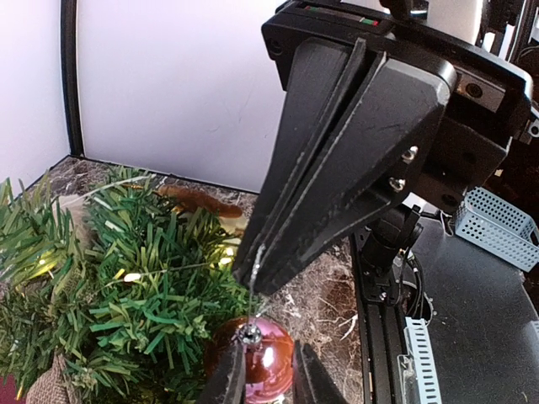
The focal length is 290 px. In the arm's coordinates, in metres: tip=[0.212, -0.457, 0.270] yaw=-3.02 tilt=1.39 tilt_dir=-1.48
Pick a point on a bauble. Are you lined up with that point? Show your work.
Bauble: at (253, 361)
Spot straight below the gripper: (256, 387)
Offset right in the picture ≈ -0.002 m
Offset up in the picture ≈ 0.009 m
Picture right, in the arm's axes = (cos(yaw), sin(yaw)) = (cos(-3.02), sin(-3.02)) = (-0.993, -0.121)
Picture up, in the arm's axes = (-sin(yaw), cos(yaw)) = (0.121, -0.993)
Move = offset right × picture right + offset up × picture up = -0.002 × (-0.993, -0.121) + 0.009 × (0.121, -0.993) = (0.003, -0.009) m
New position = tip + move = (0.212, -0.457) + (0.003, -0.009) = (0.215, -0.466) m
Length of the move = √(0.003² + (-0.009)²) = 0.009 m
Lined up (within 0.02 m)? 0.009 < 0.02, so yes
